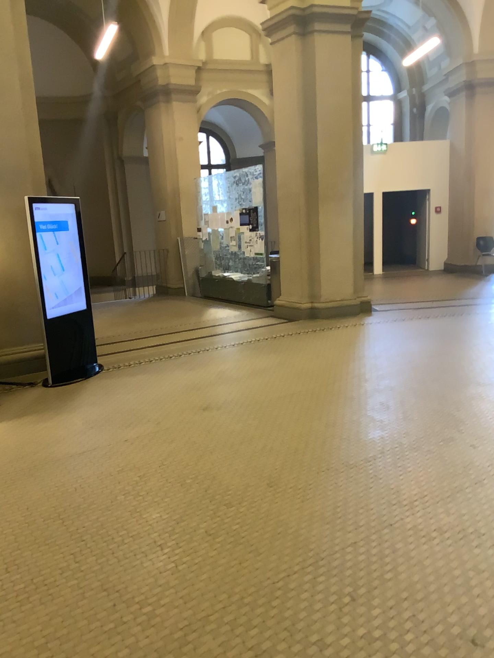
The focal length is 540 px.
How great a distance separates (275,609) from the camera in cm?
212

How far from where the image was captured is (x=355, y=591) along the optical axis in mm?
2189

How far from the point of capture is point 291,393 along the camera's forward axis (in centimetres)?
470

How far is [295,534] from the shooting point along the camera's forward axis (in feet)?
8.54

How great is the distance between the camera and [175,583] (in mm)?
2297

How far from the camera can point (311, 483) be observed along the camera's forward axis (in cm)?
310

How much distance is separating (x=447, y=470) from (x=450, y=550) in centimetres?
81

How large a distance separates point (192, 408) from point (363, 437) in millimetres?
1424

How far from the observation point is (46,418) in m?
4.36

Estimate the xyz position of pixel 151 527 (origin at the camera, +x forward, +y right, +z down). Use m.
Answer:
(2.74, -0.47, 1.03)

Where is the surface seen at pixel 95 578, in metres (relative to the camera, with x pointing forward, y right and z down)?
(2.36, -0.65, 1.11)

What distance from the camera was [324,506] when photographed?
2.84 metres

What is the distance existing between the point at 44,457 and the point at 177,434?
35.8 inches

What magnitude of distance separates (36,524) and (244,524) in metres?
1.09

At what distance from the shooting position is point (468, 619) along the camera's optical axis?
2.02 meters

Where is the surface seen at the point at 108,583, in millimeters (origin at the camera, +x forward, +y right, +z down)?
(2320, -588, 1117)
